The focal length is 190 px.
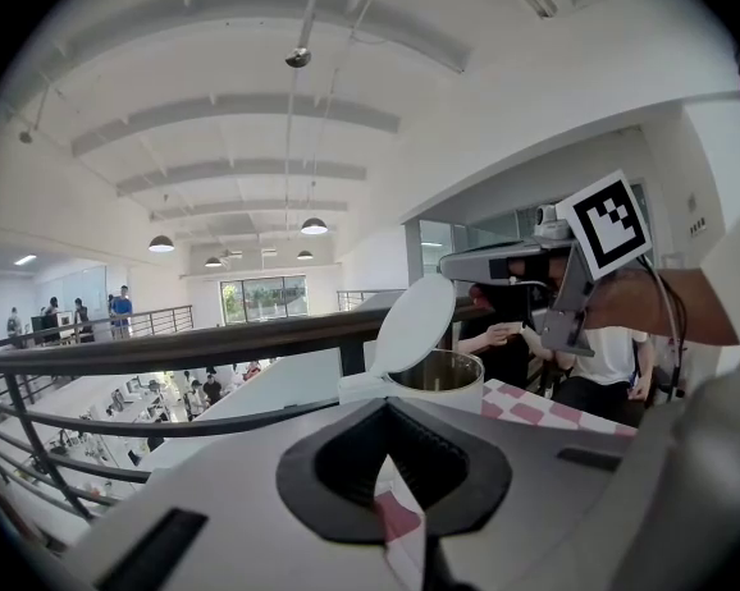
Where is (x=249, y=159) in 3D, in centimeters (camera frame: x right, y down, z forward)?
(-246.0, -274.8, 308.4)

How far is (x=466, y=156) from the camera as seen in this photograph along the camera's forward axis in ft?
5.49

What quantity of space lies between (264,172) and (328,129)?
5.353ft

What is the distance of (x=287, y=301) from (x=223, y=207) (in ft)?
10.18

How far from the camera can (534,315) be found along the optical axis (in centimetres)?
14.7

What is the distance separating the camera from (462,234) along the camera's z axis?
4.02m

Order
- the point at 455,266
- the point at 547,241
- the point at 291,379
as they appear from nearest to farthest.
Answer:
the point at 547,241
the point at 455,266
the point at 291,379

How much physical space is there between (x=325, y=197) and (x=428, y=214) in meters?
2.81

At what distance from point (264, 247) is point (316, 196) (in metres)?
2.35

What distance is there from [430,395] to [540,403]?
0.49 meters

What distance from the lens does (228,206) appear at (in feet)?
13.41

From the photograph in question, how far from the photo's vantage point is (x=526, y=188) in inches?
95.10

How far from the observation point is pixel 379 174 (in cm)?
352.8

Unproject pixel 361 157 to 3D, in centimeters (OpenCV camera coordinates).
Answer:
(-20.0, -287.0, 352.7)

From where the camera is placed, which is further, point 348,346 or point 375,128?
point 375,128

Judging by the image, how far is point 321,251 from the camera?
237.01 inches

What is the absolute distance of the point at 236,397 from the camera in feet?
5.22

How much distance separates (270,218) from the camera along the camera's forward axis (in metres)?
5.02

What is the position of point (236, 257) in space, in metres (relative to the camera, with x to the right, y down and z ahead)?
(-4.103, -1.169, 5.235)

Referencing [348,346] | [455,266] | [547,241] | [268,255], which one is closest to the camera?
[547,241]

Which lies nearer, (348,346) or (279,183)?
(348,346)

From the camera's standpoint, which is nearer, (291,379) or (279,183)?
(291,379)

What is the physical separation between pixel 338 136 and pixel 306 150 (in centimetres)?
72.5
